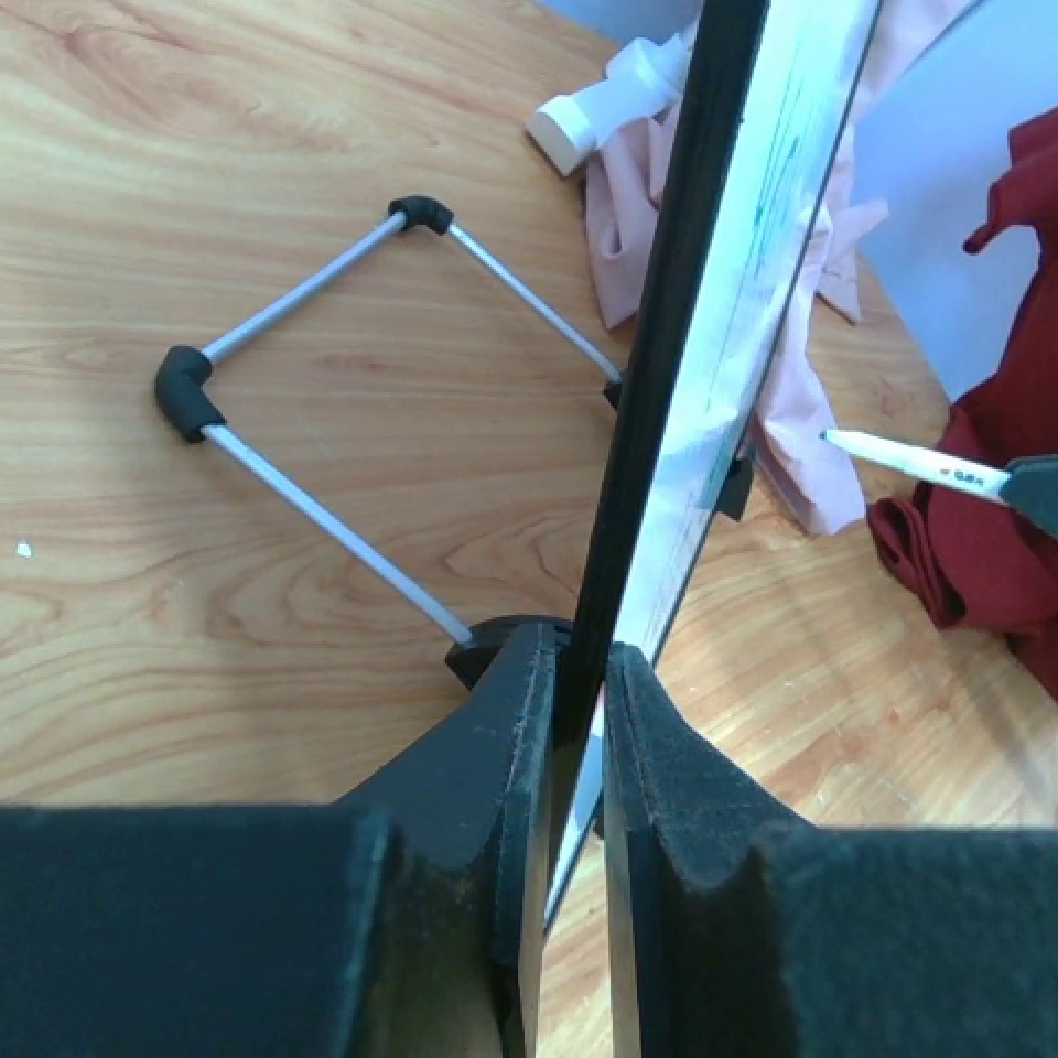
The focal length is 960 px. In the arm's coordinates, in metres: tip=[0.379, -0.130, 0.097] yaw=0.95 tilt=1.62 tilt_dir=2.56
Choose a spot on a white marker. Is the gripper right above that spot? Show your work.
White marker: pixel (926, 463)
Going straight down, the gripper lands at: (578, 657)
Error right in the image ≈ 0.149 m
Error up in the image ≈ 0.153 m
Image right, in the arm's axes = (cos(yaw), sin(yaw)) = (cos(0.95), sin(0.95)) = (0.582, 0.813)
Image up, in the arm's axes = (-sin(yaw), cos(yaw)) = (-0.813, 0.582)
Move = error right × image right + error up × image up = 0.149 × (0.582, 0.813) + 0.153 × (-0.813, 0.582) = (-0.038, 0.210) m
Target = tip + move = (0.379, -0.130) + (-0.038, 0.210) = (0.341, 0.080) m
Length of the move = √((-0.038)² + 0.210²) = 0.213 m
Lined up (within 0.02 m)? 0.213 ≥ 0.02, so no
